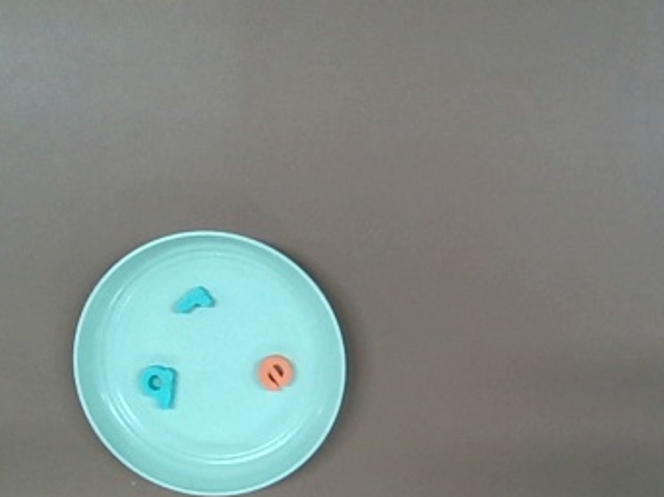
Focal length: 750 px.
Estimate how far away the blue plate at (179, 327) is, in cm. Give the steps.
Real size ≈ 19.8 cm
Edges: (74, 363), (345, 363)
Size in the image = 345 − 74 = 271 px
Depth = focal length × real size ÷ size in the image = 750 × 19.8 ÷ 271 = 54.8 cm
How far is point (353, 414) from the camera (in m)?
0.58
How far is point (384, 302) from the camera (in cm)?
56.3
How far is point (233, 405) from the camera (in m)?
0.57
